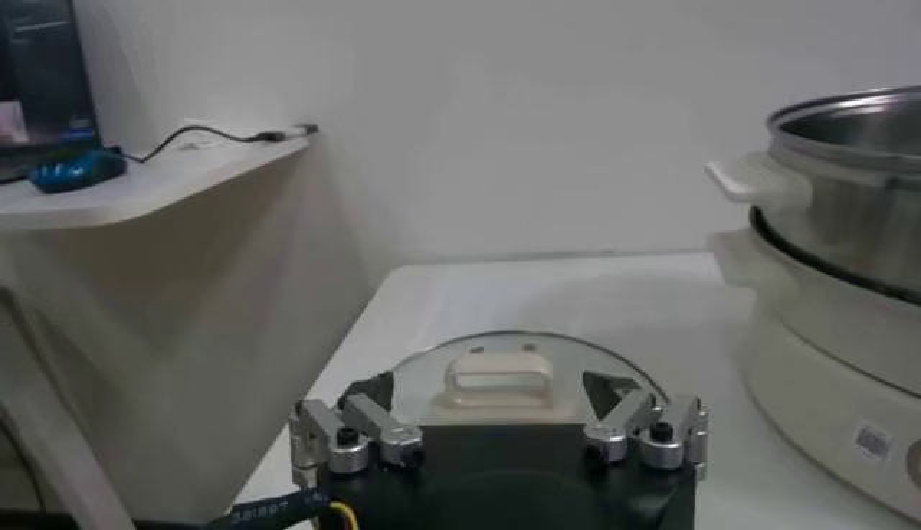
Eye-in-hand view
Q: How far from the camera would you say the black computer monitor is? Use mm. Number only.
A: 680
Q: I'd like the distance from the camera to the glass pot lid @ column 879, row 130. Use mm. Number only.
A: 383
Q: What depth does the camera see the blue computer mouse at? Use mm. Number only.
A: 473
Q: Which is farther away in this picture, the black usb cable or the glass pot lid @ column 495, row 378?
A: black usb cable
